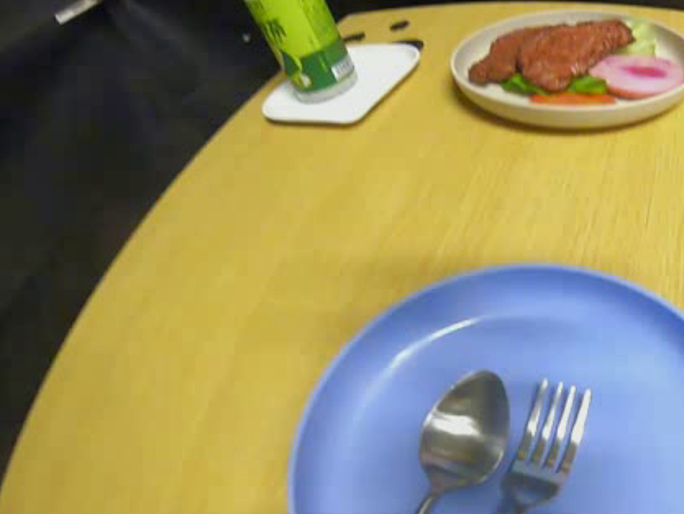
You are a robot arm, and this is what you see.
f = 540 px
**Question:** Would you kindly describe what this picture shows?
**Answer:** A curved wooden table holds a blue plate with metal cutlery on it, a pale plate of what looks like meat and vegetables, and a green container on a white tray-like piece.

**Question:** Quick check: how far is the surface at x=592, y=260 from the blue plate located at x=660, y=406? Give it in centimeters.
**Answer:** Somewhere around 10.8 cm.

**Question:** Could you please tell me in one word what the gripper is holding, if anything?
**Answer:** Nothing

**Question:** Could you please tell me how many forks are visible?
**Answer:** Just one fork

